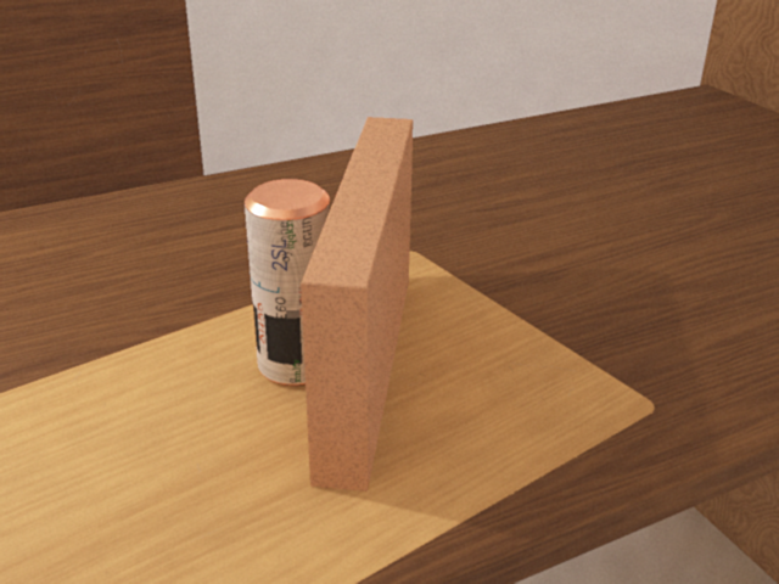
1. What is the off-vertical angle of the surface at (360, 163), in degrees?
90
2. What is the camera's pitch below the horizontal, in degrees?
31
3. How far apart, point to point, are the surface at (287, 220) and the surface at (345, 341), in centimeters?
10.6
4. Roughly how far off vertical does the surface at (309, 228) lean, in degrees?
0
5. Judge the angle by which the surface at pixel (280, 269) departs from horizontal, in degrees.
90
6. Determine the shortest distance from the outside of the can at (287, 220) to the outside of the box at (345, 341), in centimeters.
0.7
